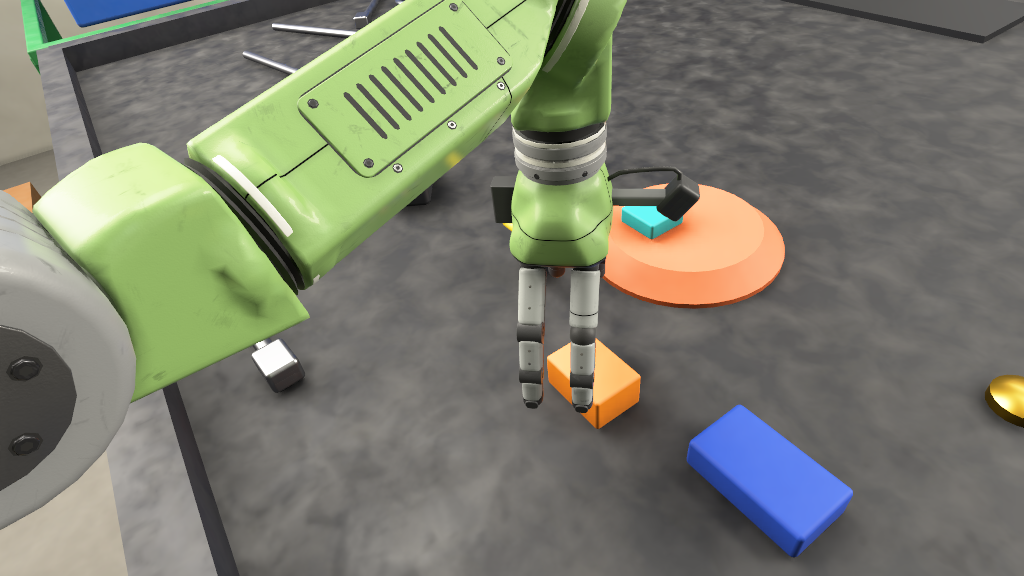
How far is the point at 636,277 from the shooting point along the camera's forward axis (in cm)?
62.3

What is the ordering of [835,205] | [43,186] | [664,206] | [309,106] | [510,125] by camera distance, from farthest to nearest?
[43,186]
[510,125]
[835,205]
[664,206]
[309,106]

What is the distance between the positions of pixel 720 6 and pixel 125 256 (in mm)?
1373

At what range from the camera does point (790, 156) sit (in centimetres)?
80.1

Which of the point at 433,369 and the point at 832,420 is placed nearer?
the point at 832,420

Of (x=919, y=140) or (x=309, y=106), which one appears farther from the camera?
(x=919, y=140)

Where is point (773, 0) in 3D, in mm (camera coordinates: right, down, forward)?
(566, -622, 1276)

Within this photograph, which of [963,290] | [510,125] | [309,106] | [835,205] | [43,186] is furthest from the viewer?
[43,186]

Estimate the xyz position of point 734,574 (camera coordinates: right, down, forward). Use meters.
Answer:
(0.154, 0.198, 0.407)

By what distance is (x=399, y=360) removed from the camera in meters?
0.589

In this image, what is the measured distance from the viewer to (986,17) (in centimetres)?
106.3

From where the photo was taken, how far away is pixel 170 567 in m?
0.393

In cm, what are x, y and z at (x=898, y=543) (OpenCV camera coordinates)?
(27.0, 17.9, 41.2)

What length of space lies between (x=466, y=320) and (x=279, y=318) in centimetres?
38.7

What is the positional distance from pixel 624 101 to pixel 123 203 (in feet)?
2.925

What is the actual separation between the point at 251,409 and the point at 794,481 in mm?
471

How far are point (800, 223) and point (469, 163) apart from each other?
0.453 metres

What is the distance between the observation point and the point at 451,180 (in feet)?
2.757

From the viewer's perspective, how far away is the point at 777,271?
2.045 ft

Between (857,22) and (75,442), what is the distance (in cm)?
136.4

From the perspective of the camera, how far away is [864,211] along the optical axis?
0.695m

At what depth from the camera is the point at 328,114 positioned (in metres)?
0.238

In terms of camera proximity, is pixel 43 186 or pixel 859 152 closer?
pixel 859 152
